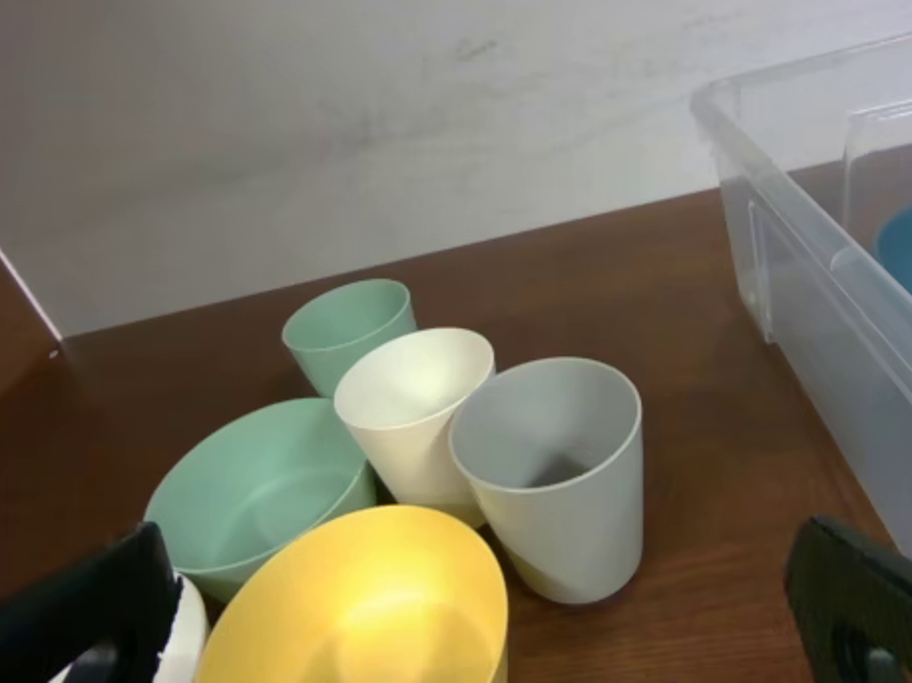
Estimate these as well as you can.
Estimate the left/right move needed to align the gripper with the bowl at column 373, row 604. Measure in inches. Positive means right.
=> -2.0
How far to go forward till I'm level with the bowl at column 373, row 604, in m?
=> 0.135
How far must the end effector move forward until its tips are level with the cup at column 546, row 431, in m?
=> 0.172
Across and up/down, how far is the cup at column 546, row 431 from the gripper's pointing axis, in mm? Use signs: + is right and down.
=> +27, +100
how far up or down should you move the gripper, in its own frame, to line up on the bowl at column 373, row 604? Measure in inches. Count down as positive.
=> +6.6
